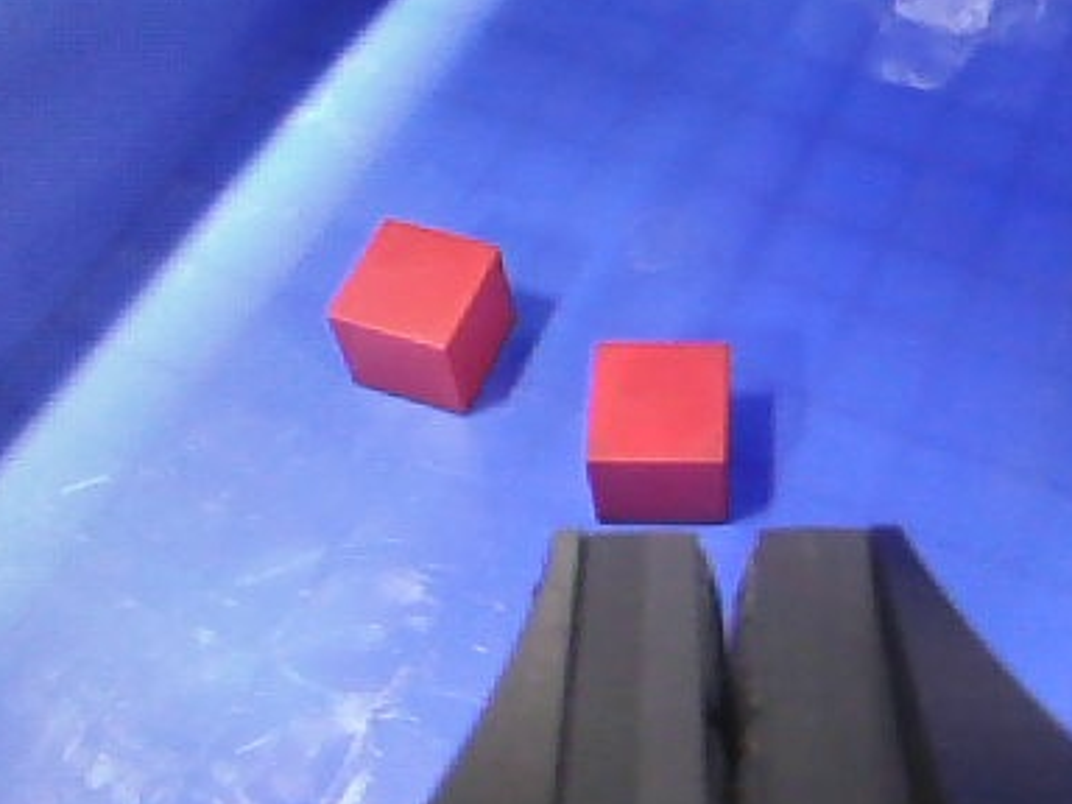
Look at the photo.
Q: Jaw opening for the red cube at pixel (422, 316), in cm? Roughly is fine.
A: around 5 cm
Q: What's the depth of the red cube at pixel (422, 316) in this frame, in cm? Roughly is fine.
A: around 37 cm
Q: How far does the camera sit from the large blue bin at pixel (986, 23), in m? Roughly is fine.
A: around 0.50 m
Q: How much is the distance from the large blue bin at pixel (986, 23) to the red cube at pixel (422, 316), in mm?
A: around 238 mm
